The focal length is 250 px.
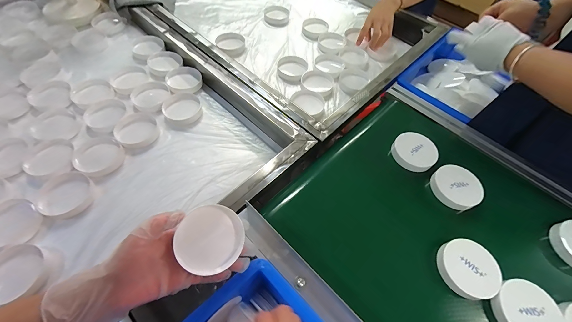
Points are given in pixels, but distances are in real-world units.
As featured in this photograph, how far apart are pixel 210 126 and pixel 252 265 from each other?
0.303 metres

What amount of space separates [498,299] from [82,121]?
0.761 metres

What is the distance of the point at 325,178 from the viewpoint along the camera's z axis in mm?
468

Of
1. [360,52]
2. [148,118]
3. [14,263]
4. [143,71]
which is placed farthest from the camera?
[360,52]

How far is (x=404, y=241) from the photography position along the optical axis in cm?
43.6

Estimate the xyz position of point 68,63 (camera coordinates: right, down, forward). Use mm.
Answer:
(-514, -230, 582)

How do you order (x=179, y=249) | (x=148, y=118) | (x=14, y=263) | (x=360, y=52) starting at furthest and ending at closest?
(x=360, y=52) > (x=148, y=118) > (x=14, y=263) > (x=179, y=249)

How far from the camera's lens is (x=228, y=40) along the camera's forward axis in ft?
2.198

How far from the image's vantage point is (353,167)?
1.545 feet

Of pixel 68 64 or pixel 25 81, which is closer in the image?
pixel 25 81

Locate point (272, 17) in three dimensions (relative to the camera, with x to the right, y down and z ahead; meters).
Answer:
(-0.041, -0.439, 0.751)

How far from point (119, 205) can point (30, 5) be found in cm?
75.5

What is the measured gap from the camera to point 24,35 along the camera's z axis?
620mm

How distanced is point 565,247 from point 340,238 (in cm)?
34.1

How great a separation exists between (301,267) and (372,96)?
39.3 cm

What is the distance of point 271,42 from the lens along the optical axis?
68.5 cm

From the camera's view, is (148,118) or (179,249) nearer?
(179,249)

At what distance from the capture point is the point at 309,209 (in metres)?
0.467

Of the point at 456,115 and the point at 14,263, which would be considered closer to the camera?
the point at 14,263

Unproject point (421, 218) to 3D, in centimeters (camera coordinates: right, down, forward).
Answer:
(23.8, 10.2, 43.3)

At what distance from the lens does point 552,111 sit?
0.424 metres

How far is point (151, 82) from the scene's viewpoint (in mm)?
561

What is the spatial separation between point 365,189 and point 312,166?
0.111 metres
